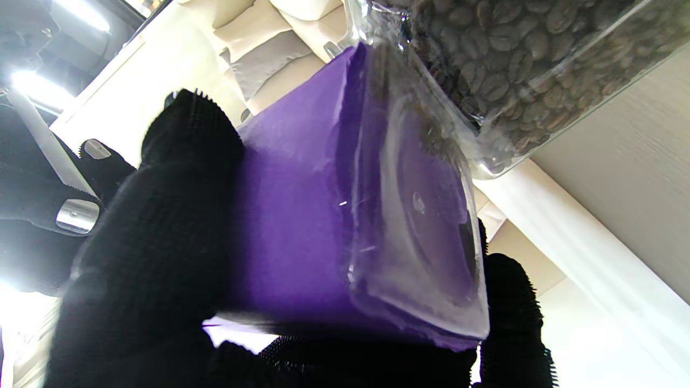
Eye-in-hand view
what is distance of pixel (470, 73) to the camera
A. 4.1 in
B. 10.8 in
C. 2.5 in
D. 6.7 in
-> A
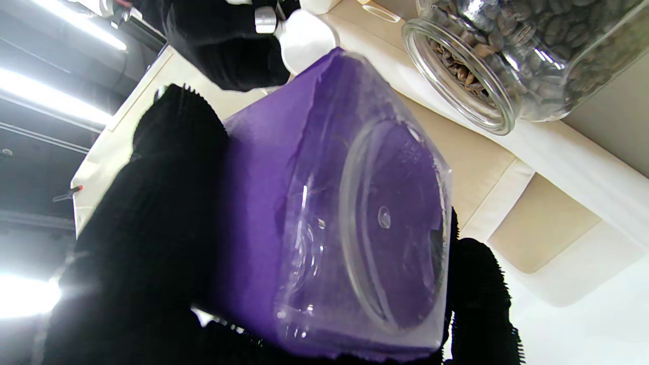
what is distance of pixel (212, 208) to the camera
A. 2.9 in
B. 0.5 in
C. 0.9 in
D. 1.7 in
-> A
